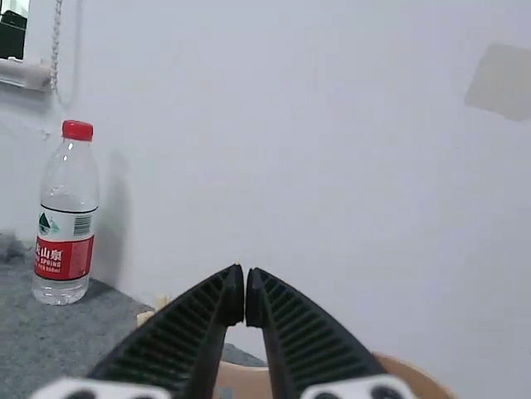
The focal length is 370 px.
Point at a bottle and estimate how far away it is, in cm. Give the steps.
Location: (66, 216)
Endpoints: (59, 304), (76, 120)
Span in the image = √((76 − 59)² + (304 − 120)²) = 185 px
Actual span ≈ 22.3 cm
Distance from the camera = focal length × actual span ÷ span in the image = 370 × 22.3 ÷ 185 = 44.6 cm
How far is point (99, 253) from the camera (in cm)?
56.0
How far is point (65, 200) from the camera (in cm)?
44.4
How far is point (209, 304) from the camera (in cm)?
10.7
